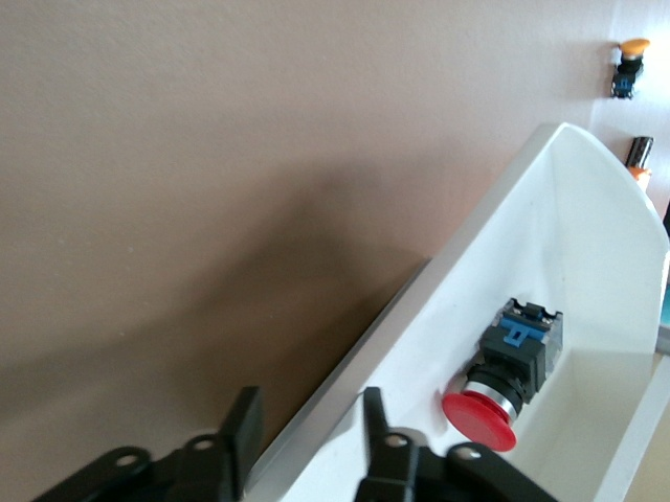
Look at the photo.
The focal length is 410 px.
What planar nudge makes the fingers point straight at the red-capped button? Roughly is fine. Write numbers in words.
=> right eight centimetres; down two centimetres
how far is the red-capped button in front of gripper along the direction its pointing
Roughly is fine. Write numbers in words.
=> four centimetres
